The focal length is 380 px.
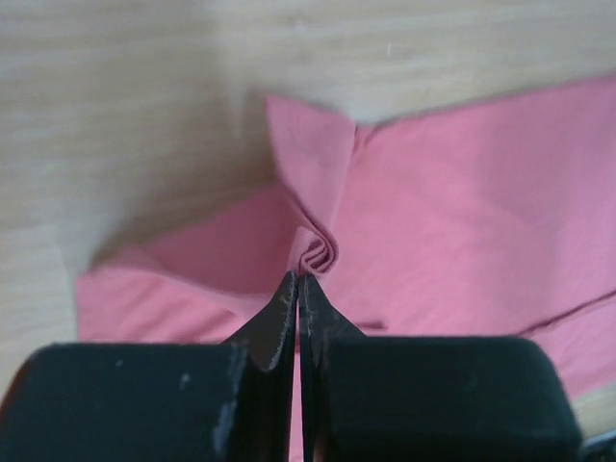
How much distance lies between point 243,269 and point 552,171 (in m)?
0.30

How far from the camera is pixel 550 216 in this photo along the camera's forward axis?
0.37 metres

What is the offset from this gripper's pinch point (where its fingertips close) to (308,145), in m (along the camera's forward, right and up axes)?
(0.123, 0.003, 0.081)

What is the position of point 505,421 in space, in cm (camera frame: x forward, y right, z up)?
(3.0, 1.6, -1.5)

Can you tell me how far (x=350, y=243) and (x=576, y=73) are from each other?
248mm

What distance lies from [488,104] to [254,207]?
215mm

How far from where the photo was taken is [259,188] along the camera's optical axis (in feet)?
0.96

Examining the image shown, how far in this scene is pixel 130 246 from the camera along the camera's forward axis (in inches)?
11.01

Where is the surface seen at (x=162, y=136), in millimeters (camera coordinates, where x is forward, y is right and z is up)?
(263, -103, 68)

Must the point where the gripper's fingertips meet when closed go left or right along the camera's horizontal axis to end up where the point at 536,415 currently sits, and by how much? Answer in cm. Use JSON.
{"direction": "right", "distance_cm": 2.2}

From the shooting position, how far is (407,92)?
29.7cm

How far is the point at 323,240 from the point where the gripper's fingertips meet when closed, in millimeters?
21

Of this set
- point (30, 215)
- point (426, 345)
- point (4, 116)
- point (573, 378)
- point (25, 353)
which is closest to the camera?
point (426, 345)

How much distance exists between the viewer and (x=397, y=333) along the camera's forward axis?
370 mm

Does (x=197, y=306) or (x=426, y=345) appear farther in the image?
(x=197, y=306)

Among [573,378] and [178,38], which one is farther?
[573,378]

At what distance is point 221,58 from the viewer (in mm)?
257

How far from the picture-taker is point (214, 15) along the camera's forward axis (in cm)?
24.8

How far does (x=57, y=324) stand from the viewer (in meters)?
0.29

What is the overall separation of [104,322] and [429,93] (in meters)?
0.32

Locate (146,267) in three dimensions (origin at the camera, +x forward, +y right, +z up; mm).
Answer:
(276, -119, -25)

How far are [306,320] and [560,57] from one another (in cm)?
35.7

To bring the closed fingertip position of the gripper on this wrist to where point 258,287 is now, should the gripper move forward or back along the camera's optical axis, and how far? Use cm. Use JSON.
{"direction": "forward", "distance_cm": 14.1}

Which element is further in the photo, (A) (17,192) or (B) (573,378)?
(B) (573,378)

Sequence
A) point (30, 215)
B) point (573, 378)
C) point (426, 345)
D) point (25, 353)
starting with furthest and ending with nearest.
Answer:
point (573, 378)
point (25, 353)
point (30, 215)
point (426, 345)

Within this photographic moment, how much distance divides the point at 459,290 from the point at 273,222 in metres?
0.20

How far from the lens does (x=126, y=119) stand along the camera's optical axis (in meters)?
0.26
